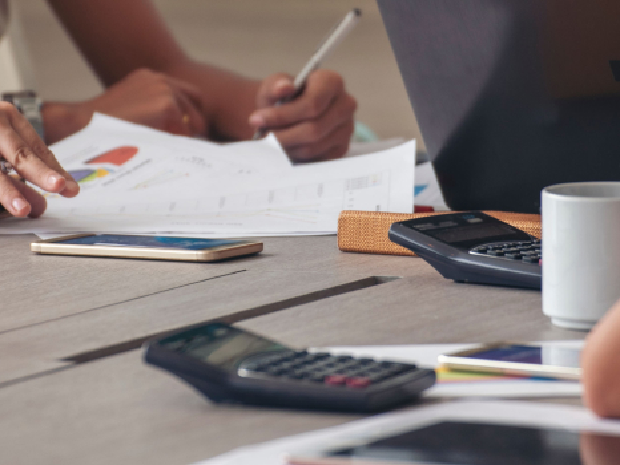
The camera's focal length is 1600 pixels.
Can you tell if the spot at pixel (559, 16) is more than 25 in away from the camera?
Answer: yes
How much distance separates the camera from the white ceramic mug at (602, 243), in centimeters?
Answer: 96.3 cm
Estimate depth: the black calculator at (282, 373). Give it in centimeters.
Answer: 84.7 cm
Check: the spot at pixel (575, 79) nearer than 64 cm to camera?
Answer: no
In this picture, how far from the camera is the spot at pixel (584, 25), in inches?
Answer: 43.9 in
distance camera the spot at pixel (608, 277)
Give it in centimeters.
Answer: 96.2 cm
